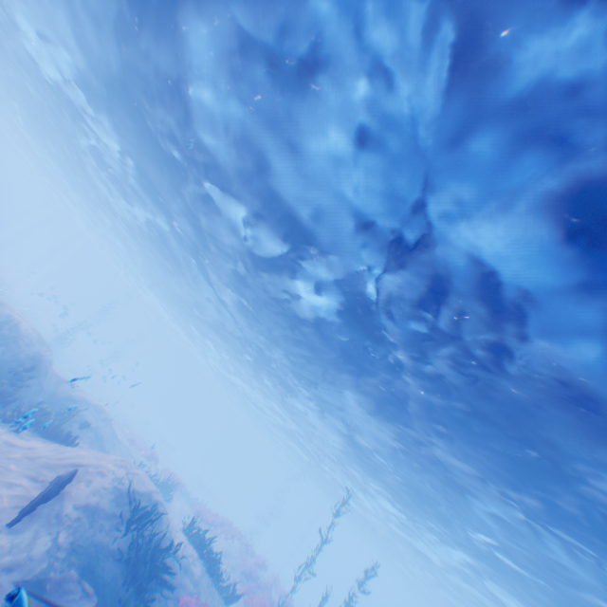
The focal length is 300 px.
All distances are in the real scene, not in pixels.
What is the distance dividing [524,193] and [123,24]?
14568 mm

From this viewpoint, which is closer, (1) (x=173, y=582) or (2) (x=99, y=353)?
(1) (x=173, y=582)

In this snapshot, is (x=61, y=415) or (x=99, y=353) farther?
(x=99, y=353)

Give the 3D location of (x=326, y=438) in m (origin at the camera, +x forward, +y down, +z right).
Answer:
(28.14, 12.53, 2.15)

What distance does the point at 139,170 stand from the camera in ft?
62.3

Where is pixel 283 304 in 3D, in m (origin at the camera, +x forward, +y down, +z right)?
(16.64, 0.08, -1.12)

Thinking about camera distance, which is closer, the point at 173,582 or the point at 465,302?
the point at 465,302

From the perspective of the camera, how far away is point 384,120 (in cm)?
684

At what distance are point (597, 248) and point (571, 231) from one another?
51cm

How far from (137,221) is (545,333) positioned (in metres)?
29.4

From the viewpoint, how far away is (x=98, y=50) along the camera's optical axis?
13.6 m

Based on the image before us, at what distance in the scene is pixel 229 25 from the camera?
26.6ft

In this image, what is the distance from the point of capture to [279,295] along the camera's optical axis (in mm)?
16234

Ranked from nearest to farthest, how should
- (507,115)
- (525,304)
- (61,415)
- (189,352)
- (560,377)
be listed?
(507,115) → (525,304) → (560,377) → (61,415) → (189,352)

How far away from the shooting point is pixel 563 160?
17.0 feet

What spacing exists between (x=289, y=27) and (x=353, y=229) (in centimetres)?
513

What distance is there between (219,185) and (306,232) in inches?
204

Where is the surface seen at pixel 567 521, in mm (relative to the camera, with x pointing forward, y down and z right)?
(11148, 7996, 9703)

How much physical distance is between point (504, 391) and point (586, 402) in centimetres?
196

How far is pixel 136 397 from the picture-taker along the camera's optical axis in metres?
61.1

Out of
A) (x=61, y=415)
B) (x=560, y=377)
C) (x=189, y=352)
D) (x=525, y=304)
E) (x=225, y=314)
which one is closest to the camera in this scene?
(x=525, y=304)

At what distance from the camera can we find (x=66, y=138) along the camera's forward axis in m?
26.3

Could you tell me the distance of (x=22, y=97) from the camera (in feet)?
92.0
